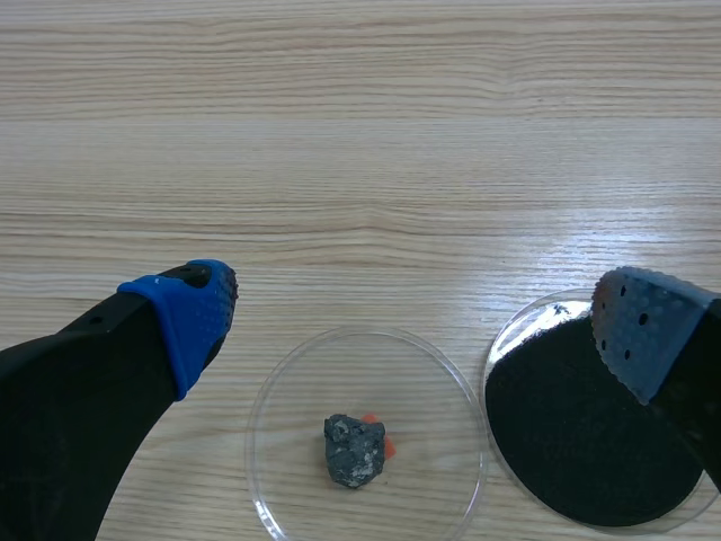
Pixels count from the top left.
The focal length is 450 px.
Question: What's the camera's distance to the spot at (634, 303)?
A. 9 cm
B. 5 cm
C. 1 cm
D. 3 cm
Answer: A. 9 cm

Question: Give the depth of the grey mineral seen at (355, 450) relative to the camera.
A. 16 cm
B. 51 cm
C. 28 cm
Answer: A. 16 cm

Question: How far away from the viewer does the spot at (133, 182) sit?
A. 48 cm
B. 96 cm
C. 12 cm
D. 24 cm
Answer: D. 24 cm

